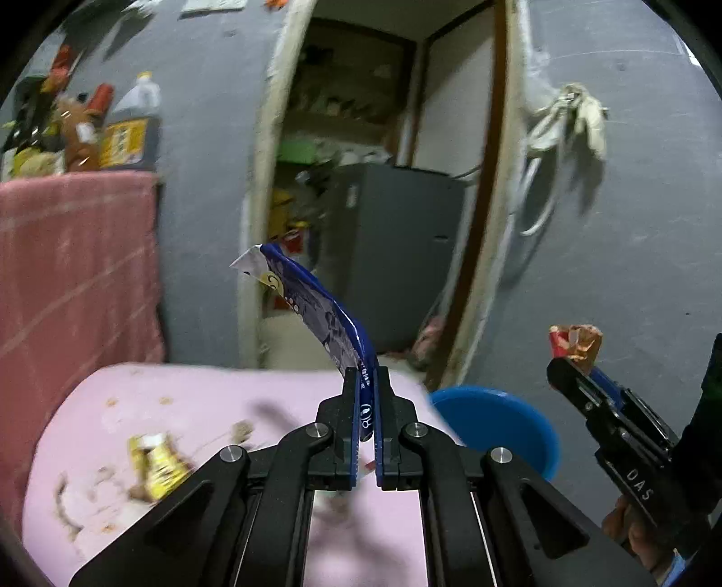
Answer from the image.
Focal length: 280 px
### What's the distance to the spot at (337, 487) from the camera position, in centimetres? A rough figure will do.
6

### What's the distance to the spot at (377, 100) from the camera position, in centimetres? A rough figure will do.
159

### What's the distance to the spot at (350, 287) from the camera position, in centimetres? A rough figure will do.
111

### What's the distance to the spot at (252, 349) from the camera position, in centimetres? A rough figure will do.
71

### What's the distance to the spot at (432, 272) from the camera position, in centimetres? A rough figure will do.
122

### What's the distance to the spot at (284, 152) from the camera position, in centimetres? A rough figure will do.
145

